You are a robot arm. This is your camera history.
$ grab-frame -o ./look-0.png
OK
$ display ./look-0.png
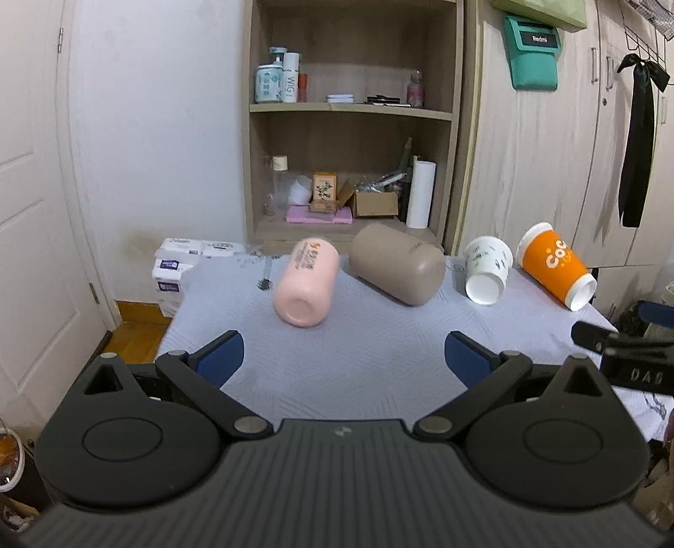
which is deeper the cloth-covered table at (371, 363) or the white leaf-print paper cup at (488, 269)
white leaf-print paper cup
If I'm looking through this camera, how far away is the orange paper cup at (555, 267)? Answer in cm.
38.2
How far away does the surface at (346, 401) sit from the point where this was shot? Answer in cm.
24.4
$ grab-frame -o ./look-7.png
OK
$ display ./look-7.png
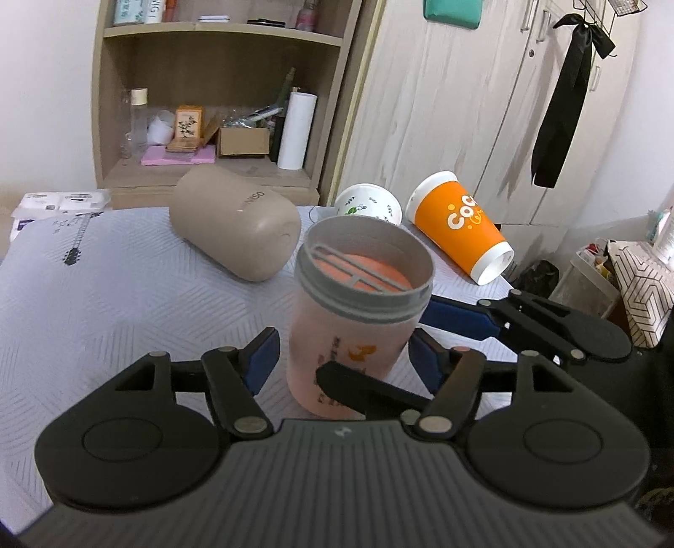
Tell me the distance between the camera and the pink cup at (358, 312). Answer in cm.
11.4
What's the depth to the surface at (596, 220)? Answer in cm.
100.0
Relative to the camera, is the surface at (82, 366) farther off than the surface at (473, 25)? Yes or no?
no
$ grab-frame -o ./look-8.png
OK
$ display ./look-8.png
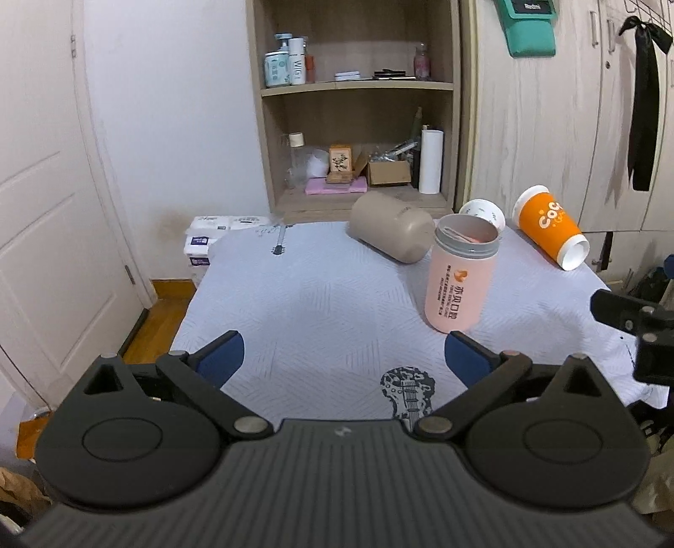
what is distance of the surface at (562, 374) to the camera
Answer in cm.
7.0
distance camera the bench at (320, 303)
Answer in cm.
36.1
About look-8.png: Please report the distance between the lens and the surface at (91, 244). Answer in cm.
102.5
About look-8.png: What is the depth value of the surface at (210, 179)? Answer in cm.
115.4
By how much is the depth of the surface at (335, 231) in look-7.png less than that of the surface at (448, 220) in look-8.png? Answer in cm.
14.5
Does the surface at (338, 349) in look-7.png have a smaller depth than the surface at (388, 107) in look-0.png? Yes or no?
yes
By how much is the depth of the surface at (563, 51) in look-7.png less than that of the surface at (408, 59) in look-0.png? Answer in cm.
25.9
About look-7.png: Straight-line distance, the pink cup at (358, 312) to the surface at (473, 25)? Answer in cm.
64.4
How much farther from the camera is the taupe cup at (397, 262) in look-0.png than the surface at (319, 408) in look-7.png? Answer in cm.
19.3
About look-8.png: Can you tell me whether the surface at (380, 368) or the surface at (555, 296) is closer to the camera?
surface at (380, 368)
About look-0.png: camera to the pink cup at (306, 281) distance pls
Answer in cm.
30.8
